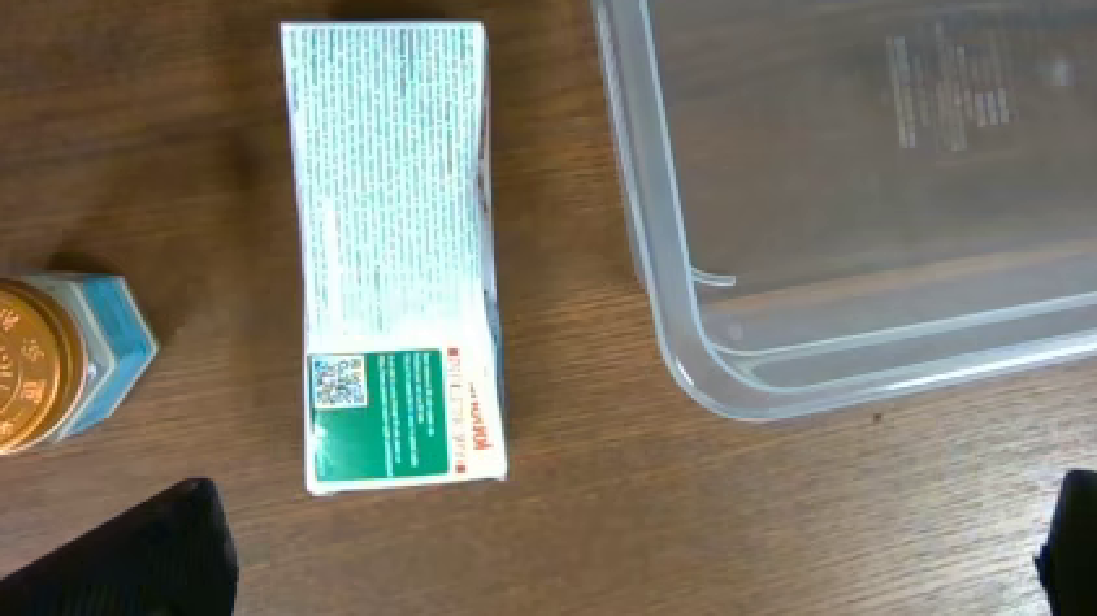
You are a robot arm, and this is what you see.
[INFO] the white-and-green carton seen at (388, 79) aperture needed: 4.7 centimeters
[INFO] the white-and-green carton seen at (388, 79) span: 11.7 centimeters
